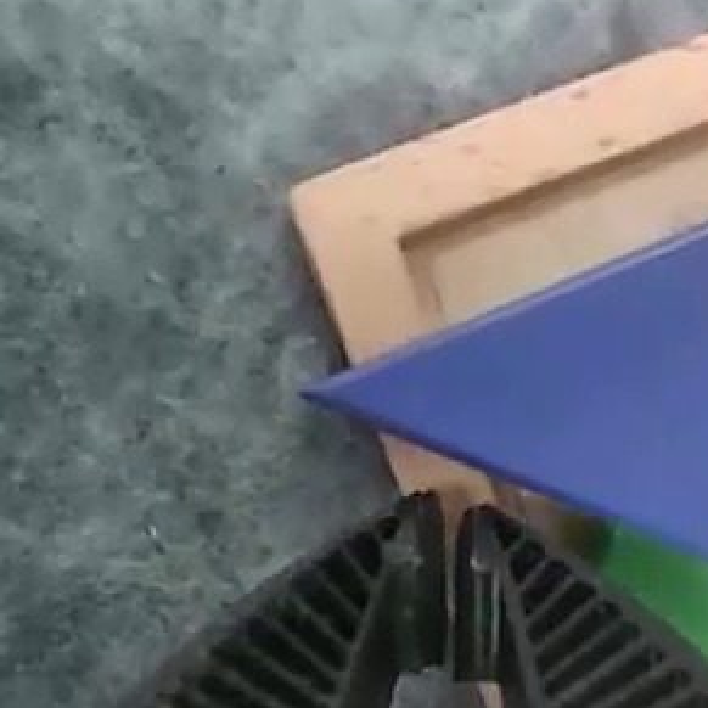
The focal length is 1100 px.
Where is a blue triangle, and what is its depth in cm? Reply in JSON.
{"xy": [631, 385], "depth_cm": 12.0}
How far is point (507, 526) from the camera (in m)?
0.12
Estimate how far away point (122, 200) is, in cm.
13.0
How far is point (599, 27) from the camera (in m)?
0.14
